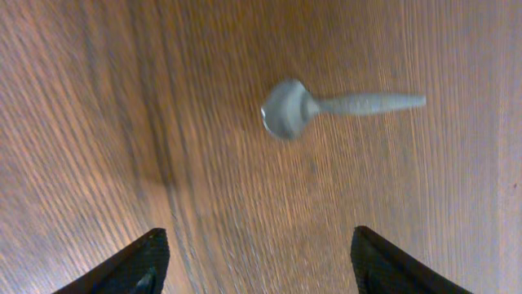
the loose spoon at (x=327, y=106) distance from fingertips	0.08 m
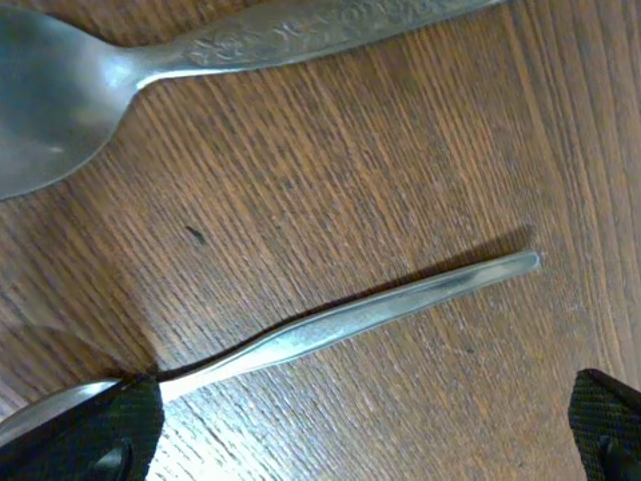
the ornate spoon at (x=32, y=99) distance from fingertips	0.08 m
